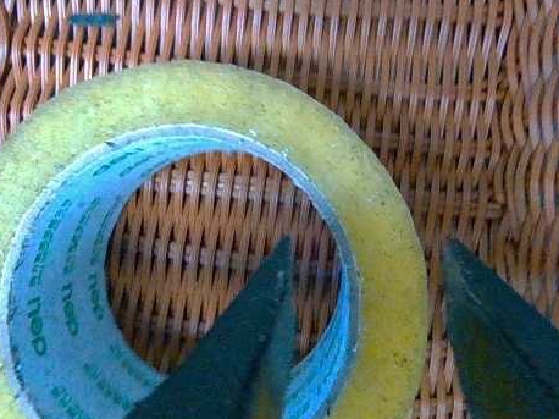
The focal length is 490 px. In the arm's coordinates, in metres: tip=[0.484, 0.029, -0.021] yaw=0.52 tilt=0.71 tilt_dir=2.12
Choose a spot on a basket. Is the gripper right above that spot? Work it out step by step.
Basket: pixel (492, 4)
Where the gripper would land: (356, 248)
Gap right in the picture ≈ 0.047 m
Gap up in the picture ≈ 0.077 m
Picture right, in the arm's axes = (cos(yaw), sin(yaw)) = (cos(0.52), sin(0.52)) = (0.868, 0.497)
Picture up, in the arm's axes = (-sin(yaw), cos(yaw)) = (-0.497, 0.868)
Move = gap right * picture right + gap up * picture up = 0.047 * (0.868, 0.497) + 0.077 * (-0.497, 0.868) = (0.003, 0.090) m
Target = tip + move = (0.484, 0.029) + (0.003, 0.090) = (0.487, 0.119) m
Length of the move = sqrt(0.003^2 + 0.090^2) = 0.090 m
Lined up (within 0.02 m)? 0.090 >= 0.02, so no
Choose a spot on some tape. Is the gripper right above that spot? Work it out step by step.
Tape: pixel (31, 349)
Where the gripper would land: (356, 248)
Gap right in the picture ≈ -0.073 m
Gap up in the picture ≈ -0.024 m
Picture right, in the arm's axes = (cos(yaw), sin(yaw)) = (cos(0.52), sin(0.52)) = (0.868, 0.497)
Picture up, in the arm's axes = (-sin(yaw), cos(yaw)) = (-0.497, 0.868)
Move = gap right * picture right + gap up * picture up = -0.073 * (0.868, 0.497) + (-0.024) * (-0.497, 0.868) = (-0.051, -0.057) m
Target = tip + move = (0.484, 0.029) + (-0.051, -0.057) = (0.433, -0.028) m
Length of the move = sqrt((-0.051)^2 + (-0.057)^2) = 0.076 m
Lined up (within 0.02 m)? 0.076 >= 0.02, so no
